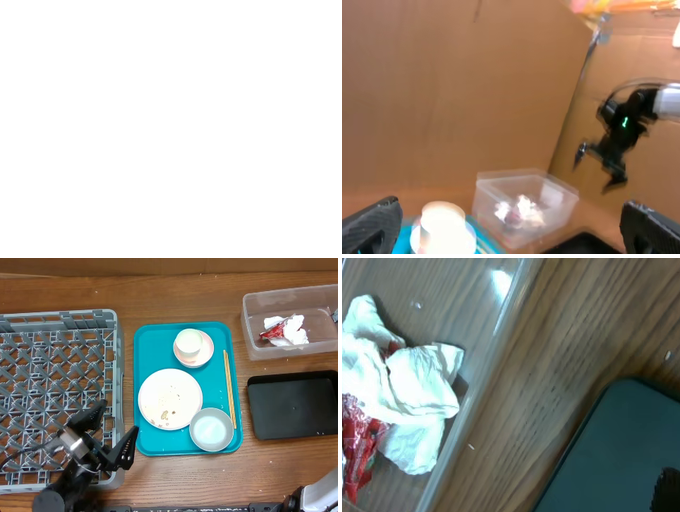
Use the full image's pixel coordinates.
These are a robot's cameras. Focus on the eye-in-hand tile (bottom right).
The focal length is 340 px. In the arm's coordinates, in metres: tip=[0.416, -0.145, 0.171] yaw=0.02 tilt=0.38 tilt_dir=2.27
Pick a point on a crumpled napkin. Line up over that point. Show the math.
Crumpled napkin: at (401, 397)
Where the gripper would land: (546, 374)
Offset right in the image ≈ -0.106 m
Offset up in the image ≈ -0.017 m
Image right, in the arm's axes = (cos(yaw), sin(yaw)) = (cos(0.02), sin(0.02)) = (1.000, 0.020)
Image up, in the arm's axes = (-sin(yaw), cos(yaw)) = (-0.020, 1.000)
Move = offset right × image right + offset up × image up = -0.106 × (1.000, 0.020) + (-0.017) × (-0.020, 1.000) = (-0.106, -0.019) m
New position = tip + move = (0.416, -0.145) + (-0.106, -0.019) = (0.310, -0.164) m
Distance to move = √((-0.106)² + (-0.019)²) = 0.108 m
Lined up before moving (within 0.02 m)? 0.108 ≥ 0.02, so no
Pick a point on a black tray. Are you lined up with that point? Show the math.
Black tray: at (618, 462)
Where the gripper would land: (546, 374)
Offset right in the image ≈ 0.057 m
Offset up in the image ≈ -0.063 m
Image right, in the arm's axes = (cos(yaw), sin(yaw)) = (cos(0.02), sin(0.02)) = (1.000, 0.020)
Image up, in the arm's axes = (-sin(yaw), cos(yaw)) = (-0.020, 1.000)
Move = offset right × image right + offset up × image up = 0.057 × (1.000, 0.020) + (-0.063) × (-0.020, 1.000) = (0.058, -0.062) m
New position = tip + move = (0.416, -0.145) + (0.058, -0.062) = (0.474, -0.207) m
Distance to move = √(0.058² + (-0.062)²) = 0.085 m
Lined up (within 0.02 m)? 0.085 ≥ 0.02, so no
